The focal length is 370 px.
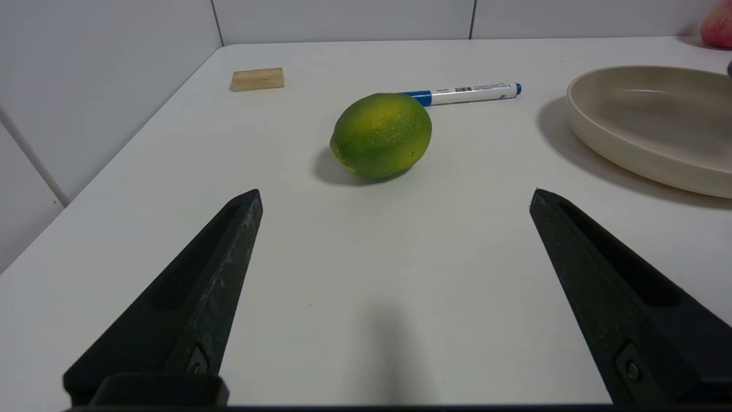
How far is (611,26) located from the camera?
1.897 feet

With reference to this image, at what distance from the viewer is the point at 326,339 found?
221mm

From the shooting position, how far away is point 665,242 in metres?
0.265

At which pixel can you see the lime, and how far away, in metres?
[381,135], 0.285 metres

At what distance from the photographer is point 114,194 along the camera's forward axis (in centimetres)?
32.0

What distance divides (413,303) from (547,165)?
7.69 inches

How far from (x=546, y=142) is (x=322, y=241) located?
0.243 m

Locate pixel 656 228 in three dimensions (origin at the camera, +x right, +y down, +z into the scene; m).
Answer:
(0.222, 0.019, 0.276)

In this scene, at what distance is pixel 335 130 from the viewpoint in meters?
0.302

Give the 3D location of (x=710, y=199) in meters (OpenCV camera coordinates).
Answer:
(0.281, -0.003, 0.294)

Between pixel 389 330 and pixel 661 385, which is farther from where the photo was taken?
pixel 389 330

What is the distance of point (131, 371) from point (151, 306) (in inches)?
0.65

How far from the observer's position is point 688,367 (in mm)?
67

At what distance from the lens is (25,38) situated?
10.83 inches

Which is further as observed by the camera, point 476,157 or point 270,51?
point 270,51

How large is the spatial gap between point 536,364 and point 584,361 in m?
0.028

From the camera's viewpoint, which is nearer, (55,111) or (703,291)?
(703,291)

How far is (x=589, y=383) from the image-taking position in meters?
0.200
